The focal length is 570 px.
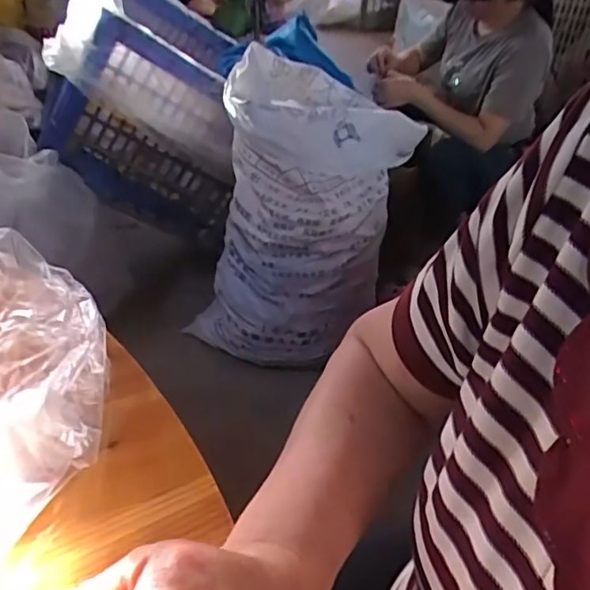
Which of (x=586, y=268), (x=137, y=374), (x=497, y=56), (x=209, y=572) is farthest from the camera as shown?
(x=497, y=56)

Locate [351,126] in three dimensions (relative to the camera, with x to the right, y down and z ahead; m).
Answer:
(0.110, -0.327, 1.112)

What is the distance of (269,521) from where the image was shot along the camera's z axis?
10.13 inches

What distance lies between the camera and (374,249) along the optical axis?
1293 mm

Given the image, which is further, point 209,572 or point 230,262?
point 230,262

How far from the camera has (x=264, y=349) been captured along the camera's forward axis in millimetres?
1360

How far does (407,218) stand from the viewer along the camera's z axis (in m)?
1.577

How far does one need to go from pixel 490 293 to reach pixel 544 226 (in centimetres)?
4.6

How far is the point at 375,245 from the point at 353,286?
0.109m

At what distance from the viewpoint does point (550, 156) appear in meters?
0.249

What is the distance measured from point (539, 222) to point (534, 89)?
150.4 centimetres

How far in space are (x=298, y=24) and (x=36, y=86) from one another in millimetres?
1004

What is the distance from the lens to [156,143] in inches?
54.78

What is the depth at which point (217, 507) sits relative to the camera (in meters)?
0.312

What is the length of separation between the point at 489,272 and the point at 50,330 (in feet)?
0.877

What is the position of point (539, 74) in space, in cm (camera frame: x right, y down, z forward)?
(64.7, -58.3, 151.9)

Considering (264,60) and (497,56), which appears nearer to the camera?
(264,60)

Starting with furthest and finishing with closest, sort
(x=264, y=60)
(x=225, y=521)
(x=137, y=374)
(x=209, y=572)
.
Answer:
(x=264, y=60) → (x=137, y=374) → (x=225, y=521) → (x=209, y=572)

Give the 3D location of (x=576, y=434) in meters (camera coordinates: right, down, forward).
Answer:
(0.101, 0.050, 0.205)

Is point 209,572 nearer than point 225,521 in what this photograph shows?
Yes

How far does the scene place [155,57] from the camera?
4.227 feet

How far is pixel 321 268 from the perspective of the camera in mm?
1225

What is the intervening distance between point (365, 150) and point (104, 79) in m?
0.584
